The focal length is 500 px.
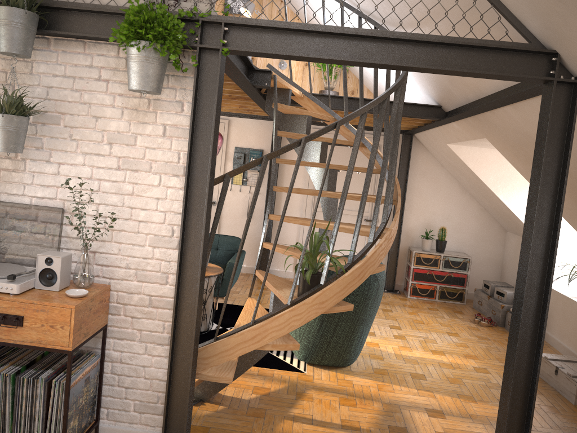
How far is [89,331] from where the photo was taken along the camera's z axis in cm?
267

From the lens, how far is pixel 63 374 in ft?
8.53

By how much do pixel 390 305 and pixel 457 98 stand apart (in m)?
3.24

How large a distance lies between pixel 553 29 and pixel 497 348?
3960 mm

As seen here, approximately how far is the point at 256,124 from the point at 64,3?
4.81 m

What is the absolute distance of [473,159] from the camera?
616 centimetres

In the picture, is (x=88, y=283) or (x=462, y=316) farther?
(x=462, y=316)

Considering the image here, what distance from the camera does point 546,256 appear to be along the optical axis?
2.73 meters

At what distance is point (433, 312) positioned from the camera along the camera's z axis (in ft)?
21.7

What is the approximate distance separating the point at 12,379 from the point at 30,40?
1.77m

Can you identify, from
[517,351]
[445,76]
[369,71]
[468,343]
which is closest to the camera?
[517,351]

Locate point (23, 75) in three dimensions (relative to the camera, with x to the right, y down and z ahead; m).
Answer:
(-1.53, -0.69, 2.88)

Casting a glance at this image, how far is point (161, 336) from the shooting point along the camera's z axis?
2.93 m

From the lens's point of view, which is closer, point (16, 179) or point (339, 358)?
point (16, 179)

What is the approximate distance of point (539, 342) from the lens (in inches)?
108

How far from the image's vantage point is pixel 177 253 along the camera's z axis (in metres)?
2.89

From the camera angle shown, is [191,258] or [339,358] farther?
[339,358]

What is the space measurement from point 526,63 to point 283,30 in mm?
1318

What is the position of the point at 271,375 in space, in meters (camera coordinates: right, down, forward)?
(-0.14, 1.50, 4.15)

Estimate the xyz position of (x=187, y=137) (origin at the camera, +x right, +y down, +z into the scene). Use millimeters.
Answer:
(-577, -331, 2847)

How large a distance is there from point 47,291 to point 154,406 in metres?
0.94

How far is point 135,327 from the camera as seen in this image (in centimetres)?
294

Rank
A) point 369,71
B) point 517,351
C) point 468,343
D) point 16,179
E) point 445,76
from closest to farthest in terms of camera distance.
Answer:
1. point 517,351
2. point 16,179
3. point 445,76
4. point 468,343
5. point 369,71
